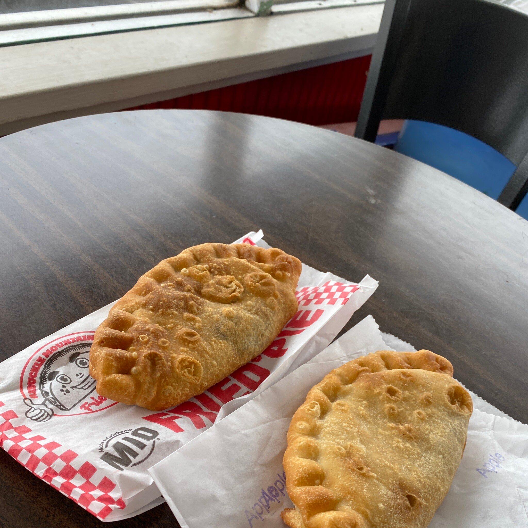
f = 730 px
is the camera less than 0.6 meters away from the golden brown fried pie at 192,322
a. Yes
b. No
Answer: a
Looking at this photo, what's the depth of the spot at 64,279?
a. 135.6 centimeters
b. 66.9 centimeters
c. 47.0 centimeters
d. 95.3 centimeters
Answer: c
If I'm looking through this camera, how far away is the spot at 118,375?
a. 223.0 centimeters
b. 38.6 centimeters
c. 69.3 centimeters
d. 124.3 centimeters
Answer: b
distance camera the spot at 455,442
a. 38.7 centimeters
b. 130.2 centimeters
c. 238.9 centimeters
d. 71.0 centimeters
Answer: a
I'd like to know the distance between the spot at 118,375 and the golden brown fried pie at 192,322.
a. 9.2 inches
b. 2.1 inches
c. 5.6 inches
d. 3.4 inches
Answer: b
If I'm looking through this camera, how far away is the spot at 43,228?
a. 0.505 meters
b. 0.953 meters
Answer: a
